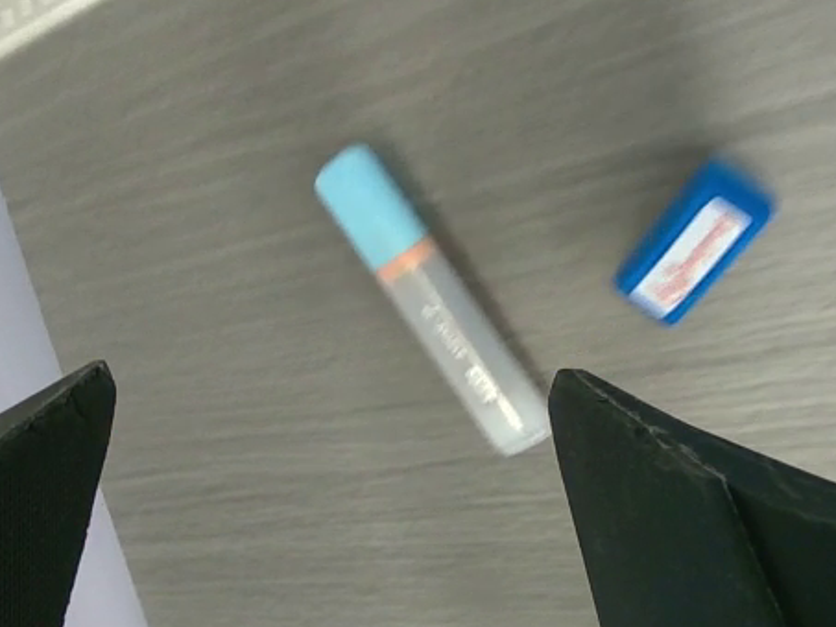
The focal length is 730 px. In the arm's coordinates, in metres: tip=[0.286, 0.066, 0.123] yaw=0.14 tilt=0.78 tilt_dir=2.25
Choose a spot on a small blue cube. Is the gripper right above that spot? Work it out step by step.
Small blue cube: at (720, 209)
Going straight down, the gripper lands at: (492, 271)
Error right in the image ≈ 0.068 m
Error up in the image ≈ 0.031 m
Image right, in the arm's axes = (cos(yaw), sin(yaw)) = (cos(0.14), sin(0.14)) = (0.990, 0.140)
Image up, in the arm's axes = (-sin(yaw), cos(yaw)) = (-0.140, 0.990)
Move = error right * image right + error up * image up = 0.068 * (0.990, 0.140) + 0.031 * (-0.140, 0.990) = (0.063, 0.040) m
Target = tip + move = (0.286, 0.066) + (0.063, 0.040) = (0.349, 0.106) m
Distance to move = sqrt(0.063^2 + 0.040^2) = 0.075 m
Lined up (within 0.02 m)? 0.075 >= 0.02, so no
